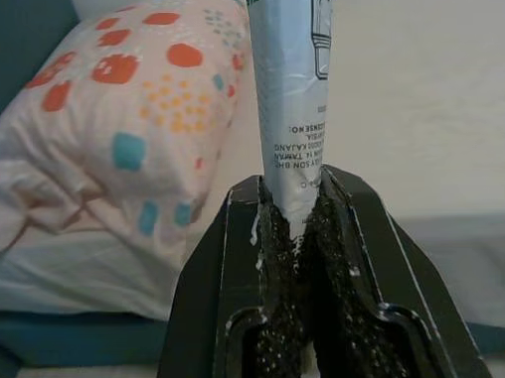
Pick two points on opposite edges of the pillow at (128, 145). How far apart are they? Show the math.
Physical size ≈ 31.5 cm
Edges: (8, 107), (213, 173)
Size in the image = √((213 − 8)² + (173 − 107)²) = 215 px
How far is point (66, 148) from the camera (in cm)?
54.5
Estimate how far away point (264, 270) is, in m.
0.064
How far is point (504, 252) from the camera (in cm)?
54.9
